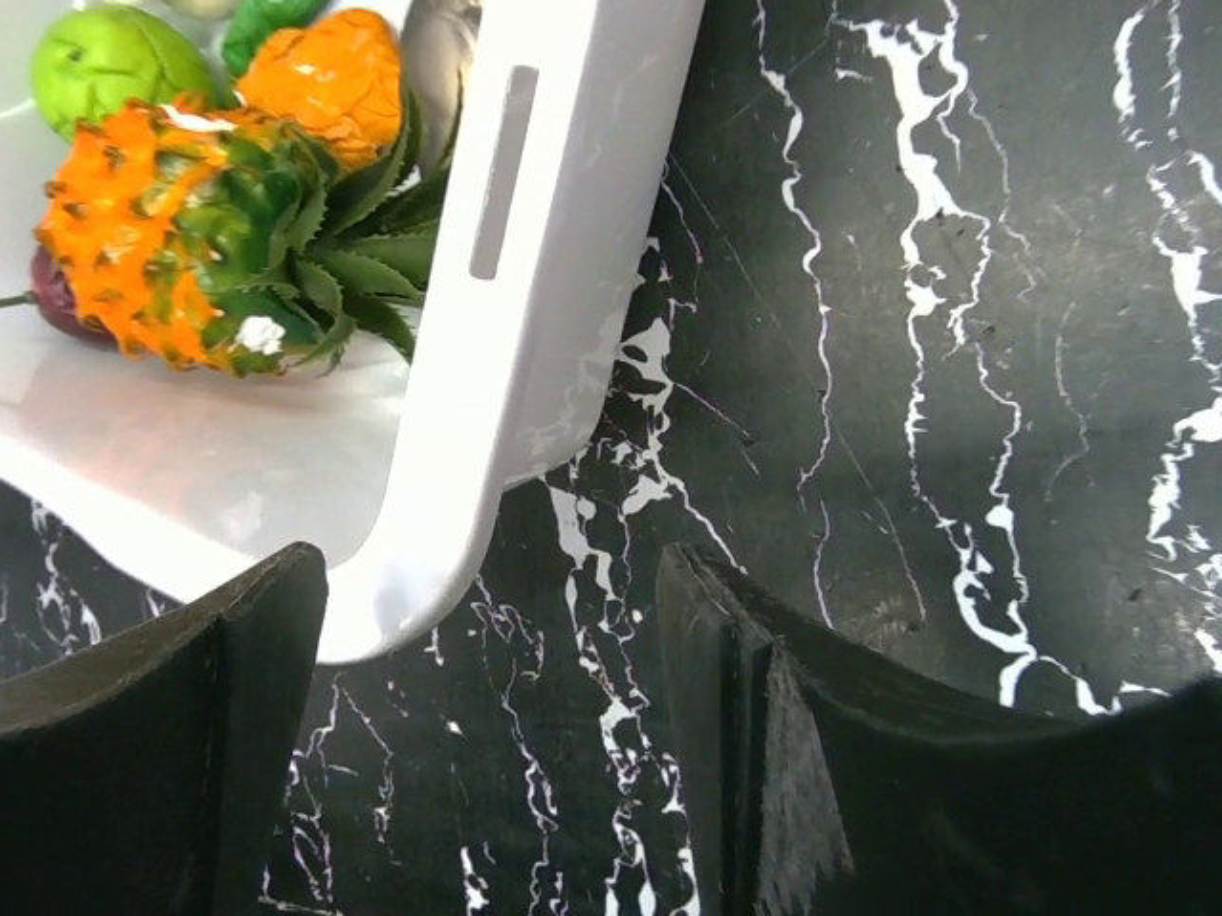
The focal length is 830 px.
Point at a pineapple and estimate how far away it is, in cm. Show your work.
Position in the image: (238, 247)
Opposite edges: (238, 110), (245, 374)
Size in the image = sqrt((245 - 238)**2 + (374 - 110)**2) = 264 px
True size ~ 8.9 cm
Distance from the camera = focal length * true size / size in the image = 830 * 8.9 / 264 = 28.0 cm
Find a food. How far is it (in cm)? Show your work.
Position in the image: (113, 56)
Opposite edges: (33, 86), (190, 43)
Size in the image = sqrt((190 - 33)**2 + (86 - 43)**2) = 163 px
True size ~ 6.3 cm
Distance from the camera = focal length * true size / size in the image = 830 * 6.3 / 163 = 32.1 cm
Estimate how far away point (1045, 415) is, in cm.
23.8
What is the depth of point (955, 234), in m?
0.244
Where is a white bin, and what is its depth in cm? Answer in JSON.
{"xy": [197, 467], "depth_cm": 24.1}
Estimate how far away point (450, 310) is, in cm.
15.6
